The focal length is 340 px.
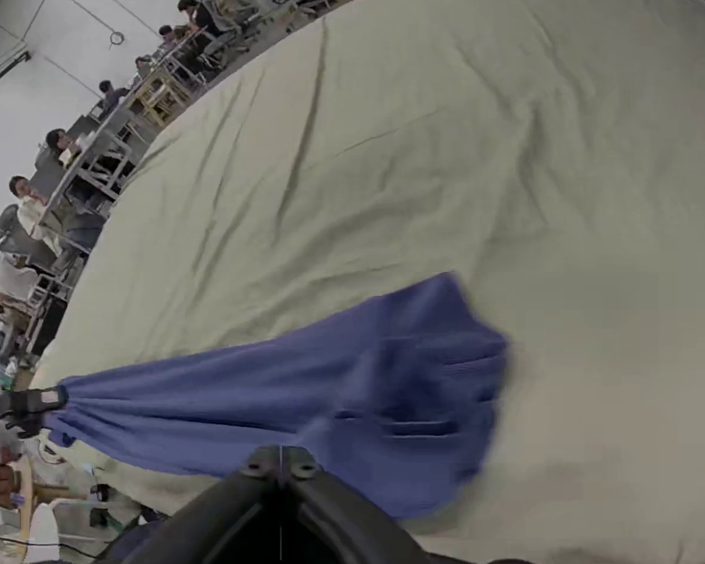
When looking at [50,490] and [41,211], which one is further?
[41,211]

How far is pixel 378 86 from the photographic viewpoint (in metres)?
0.512

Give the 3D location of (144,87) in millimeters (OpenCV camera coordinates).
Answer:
(-2988, -3119, 4010)

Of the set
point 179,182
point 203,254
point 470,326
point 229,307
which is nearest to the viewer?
point 470,326

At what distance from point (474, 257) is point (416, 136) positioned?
7.76 inches

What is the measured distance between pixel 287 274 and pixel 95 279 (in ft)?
2.745

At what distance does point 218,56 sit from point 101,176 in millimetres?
3582

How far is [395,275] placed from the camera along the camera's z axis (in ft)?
1.044

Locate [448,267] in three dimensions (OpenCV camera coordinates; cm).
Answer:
(8.5, -1.3, 29.5)

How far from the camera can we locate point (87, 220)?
6.775 ft

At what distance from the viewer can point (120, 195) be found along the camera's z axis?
118.4 cm

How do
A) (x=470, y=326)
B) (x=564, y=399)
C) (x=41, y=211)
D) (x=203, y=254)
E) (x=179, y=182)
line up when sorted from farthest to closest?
(x=41, y=211), (x=179, y=182), (x=203, y=254), (x=470, y=326), (x=564, y=399)

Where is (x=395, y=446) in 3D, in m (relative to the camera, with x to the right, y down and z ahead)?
(0.035, 0.115, 0.223)

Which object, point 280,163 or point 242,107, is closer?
point 280,163

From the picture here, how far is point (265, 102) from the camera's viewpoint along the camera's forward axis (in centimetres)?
74.1

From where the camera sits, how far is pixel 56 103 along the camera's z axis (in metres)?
5.713

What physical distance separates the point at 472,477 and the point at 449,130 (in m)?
0.358

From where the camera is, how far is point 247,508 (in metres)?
0.071

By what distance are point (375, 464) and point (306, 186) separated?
14.39 inches

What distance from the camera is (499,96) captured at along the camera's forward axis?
0.369m

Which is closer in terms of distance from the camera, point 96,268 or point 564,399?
point 564,399

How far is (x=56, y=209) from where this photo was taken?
1889 millimetres

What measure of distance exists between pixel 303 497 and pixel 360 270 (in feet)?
0.899
